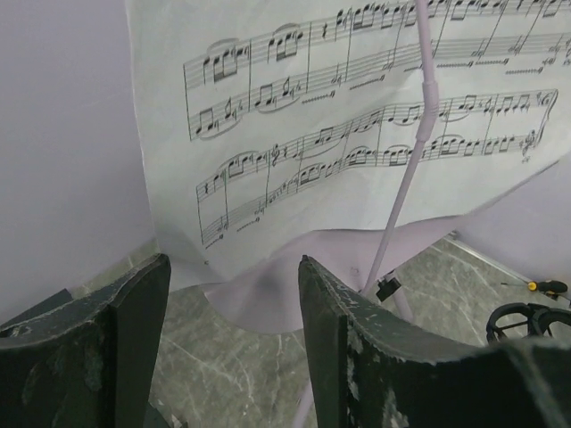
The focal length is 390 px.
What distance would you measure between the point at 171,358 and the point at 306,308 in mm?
508

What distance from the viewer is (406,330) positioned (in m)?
0.081

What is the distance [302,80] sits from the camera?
5.22 inches

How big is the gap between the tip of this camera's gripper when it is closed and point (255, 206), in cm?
2.4

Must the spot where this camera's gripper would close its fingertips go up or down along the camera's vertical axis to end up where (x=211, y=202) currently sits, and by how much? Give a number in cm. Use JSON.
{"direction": "up", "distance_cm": 2.2}

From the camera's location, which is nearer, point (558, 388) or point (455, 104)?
point (558, 388)

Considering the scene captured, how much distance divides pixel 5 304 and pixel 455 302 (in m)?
0.736

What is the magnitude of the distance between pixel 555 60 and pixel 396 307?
0.553 metres

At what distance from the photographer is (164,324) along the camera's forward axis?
0.602 metres

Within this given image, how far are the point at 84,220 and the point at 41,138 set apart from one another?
155 mm

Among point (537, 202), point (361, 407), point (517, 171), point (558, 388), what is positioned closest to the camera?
point (558, 388)

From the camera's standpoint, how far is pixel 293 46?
0.404 feet

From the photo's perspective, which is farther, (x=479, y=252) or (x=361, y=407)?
(x=479, y=252)

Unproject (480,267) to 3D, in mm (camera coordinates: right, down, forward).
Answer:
(376, 103, 783)

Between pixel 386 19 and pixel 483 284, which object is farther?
pixel 483 284

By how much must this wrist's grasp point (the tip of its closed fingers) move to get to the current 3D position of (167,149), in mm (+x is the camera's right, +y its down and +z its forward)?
(-16, -38, -32)

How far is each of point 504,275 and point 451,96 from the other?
0.711 m

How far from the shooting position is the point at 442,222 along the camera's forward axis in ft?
0.696

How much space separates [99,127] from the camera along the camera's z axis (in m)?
0.524

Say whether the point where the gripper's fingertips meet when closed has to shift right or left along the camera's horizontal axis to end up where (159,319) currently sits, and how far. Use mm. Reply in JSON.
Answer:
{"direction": "left", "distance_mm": 23}

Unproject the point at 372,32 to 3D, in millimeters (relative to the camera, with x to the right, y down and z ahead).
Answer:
(30, -63, 137)

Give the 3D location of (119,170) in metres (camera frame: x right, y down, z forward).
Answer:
(-0.264, -0.069, 0.587)

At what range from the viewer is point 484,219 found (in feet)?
2.693

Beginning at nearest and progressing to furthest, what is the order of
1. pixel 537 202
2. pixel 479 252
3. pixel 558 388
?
1. pixel 558 388
2. pixel 537 202
3. pixel 479 252

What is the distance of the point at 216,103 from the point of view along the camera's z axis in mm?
118

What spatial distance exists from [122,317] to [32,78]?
18.12 inches

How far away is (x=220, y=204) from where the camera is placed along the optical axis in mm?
142
